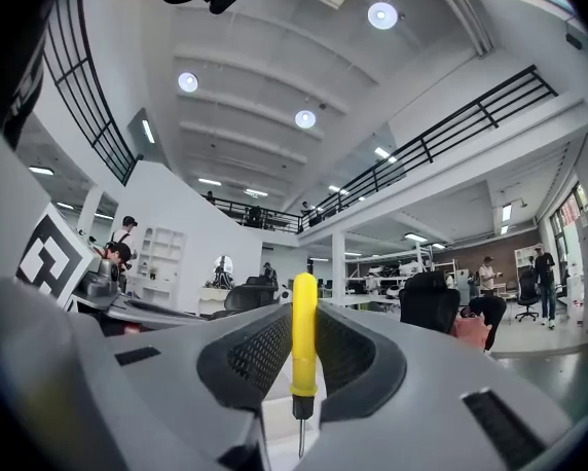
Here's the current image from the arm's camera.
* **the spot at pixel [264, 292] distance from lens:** 2.8 feet
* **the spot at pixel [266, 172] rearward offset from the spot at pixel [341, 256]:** 10.9 feet
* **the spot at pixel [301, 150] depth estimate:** 19.6 feet
